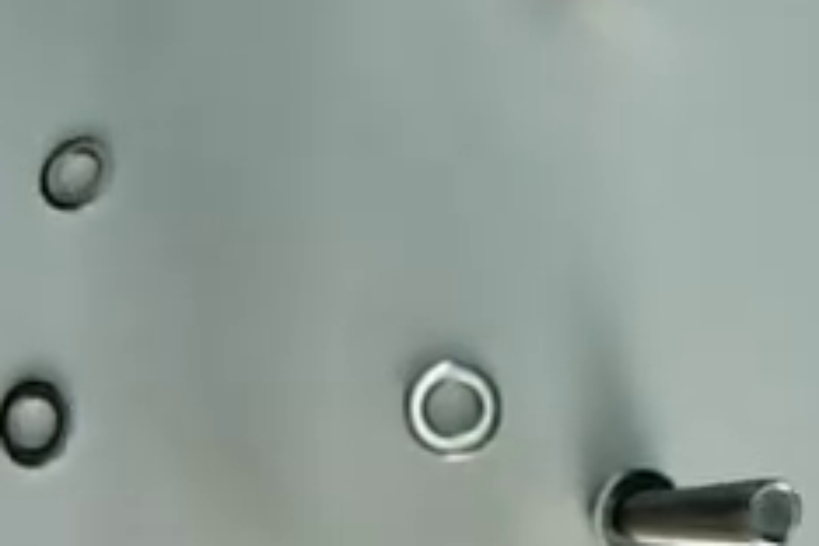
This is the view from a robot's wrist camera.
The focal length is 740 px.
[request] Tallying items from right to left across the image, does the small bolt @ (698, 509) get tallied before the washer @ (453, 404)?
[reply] yes
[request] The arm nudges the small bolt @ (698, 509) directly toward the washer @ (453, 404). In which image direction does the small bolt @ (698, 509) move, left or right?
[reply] left
